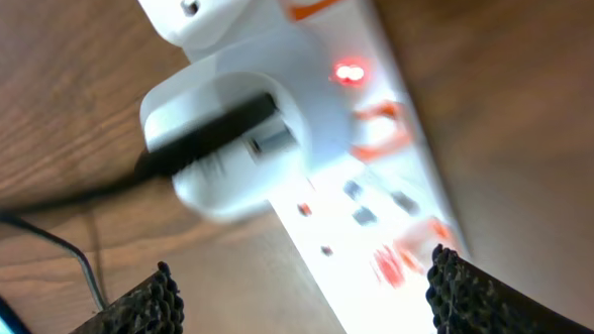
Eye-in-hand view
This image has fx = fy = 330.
Point x=330, y=123 lies at roughly 9.1 cm from the camera.
Point x=375, y=143 lies at roughly 12.3 cm from the camera.
Point x=548, y=160 lies at roughly 13.5 cm from the camera.
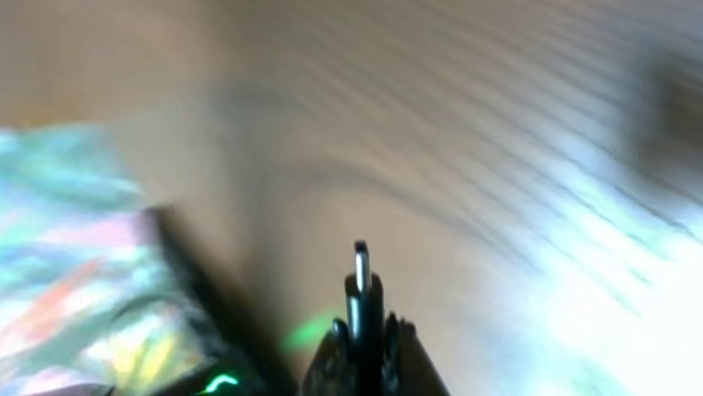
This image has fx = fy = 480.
Point x=207, y=151 lies at roughly 32.5 cm from the camera.
Point x=196, y=181 lies at roughly 36.4 cm from the camera.
Point x=232, y=335 lies at roughly 35.9 cm from the camera.
